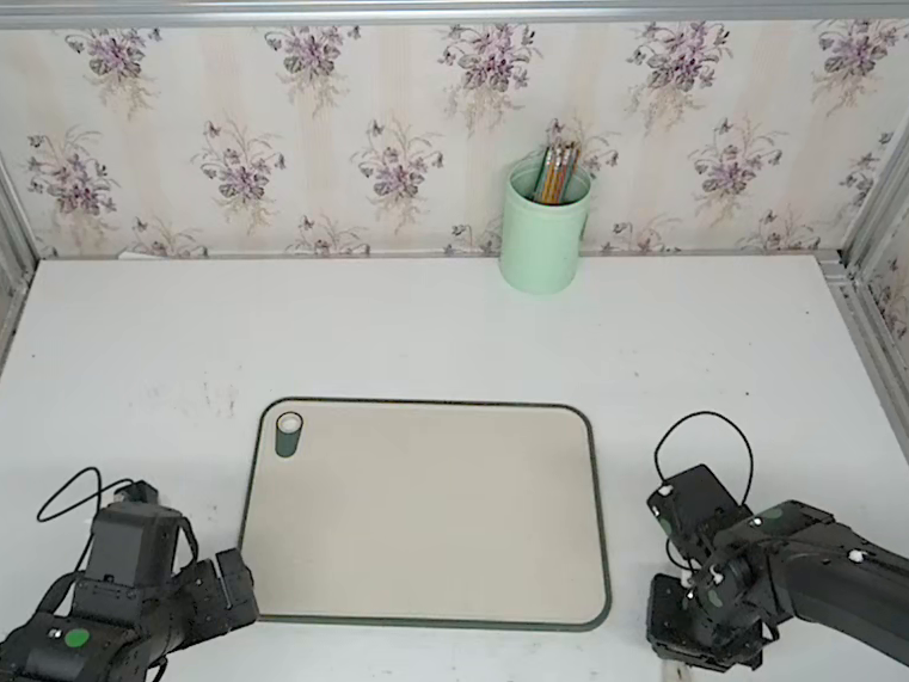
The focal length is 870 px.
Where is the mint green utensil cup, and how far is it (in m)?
(541, 241), 1.140 m
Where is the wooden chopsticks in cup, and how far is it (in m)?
(558, 161), 1.106 m
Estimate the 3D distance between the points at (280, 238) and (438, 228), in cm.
22.7
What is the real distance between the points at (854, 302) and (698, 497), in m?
0.63
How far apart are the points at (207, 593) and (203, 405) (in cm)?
36.4
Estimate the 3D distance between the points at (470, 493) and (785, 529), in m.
0.40
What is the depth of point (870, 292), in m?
1.26
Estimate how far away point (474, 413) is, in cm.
105.7
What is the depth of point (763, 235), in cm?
126.9
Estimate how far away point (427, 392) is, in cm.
108.3
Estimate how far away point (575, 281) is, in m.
1.21
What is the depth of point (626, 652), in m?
0.88
